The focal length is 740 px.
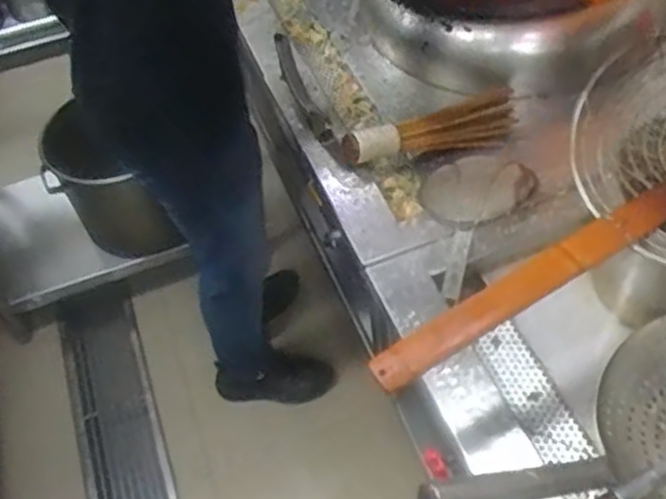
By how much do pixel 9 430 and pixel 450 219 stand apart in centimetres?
136.9

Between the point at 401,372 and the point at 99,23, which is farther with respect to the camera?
the point at 99,23

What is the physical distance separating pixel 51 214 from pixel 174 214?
2.805 ft

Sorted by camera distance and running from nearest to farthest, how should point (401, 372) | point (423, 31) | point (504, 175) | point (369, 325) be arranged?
point (401, 372)
point (504, 175)
point (423, 31)
point (369, 325)

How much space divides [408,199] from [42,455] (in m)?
1.269

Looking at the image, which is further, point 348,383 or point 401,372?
point 348,383

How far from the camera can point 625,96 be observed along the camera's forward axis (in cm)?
90.9

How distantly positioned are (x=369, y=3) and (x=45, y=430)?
4.324 ft

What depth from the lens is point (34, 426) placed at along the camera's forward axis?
6.128 ft

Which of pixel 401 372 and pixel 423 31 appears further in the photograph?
pixel 423 31

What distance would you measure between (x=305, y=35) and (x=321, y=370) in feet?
2.536

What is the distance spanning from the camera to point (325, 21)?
1424 mm

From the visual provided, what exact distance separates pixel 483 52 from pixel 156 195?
0.606 meters

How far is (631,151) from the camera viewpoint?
883 millimetres

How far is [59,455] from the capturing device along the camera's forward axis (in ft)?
6.142

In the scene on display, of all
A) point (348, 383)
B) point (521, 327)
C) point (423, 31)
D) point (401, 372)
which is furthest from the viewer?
point (348, 383)

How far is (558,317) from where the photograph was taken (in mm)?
953

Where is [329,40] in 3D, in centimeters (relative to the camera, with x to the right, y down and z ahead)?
(-0.7, -39.0, 137.9)

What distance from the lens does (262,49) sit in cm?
142.5

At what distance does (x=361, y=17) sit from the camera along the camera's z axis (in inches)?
55.51

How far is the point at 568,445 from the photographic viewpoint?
86.9cm

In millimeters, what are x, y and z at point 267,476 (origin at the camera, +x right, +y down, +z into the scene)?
(-157, 545, 1769)

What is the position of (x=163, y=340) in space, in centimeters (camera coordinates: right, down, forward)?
(-45.0, 24.2, 196.0)
